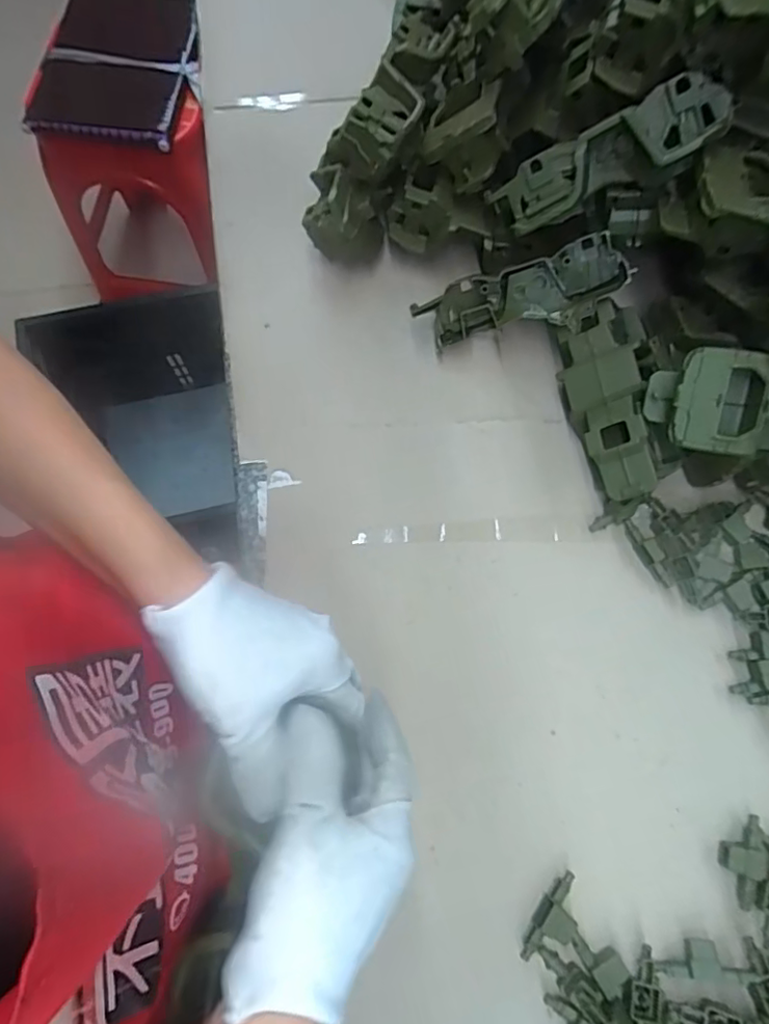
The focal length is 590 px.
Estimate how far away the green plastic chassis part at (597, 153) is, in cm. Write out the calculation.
Edges: (510, 223), (732, 97)
Actual span: about 20.6 cm
Span in the image = sqrt((732 - 510)^2 + (223 - 97)^2) = 255 px
Distance = focal length * actual span / span in the image = 590 * 20.6 / 255 = 47.7 cm
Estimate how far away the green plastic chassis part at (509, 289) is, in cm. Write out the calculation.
Edges: (434, 328), (627, 262)
Actual span: about 19.0 cm
Span in the image = sqrt((627 - 434)^2 + (328 - 262)^2) = 204 px
Distance = focal length * actual span / span in the image = 590 * 19.0 / 204 = 55.0 cm
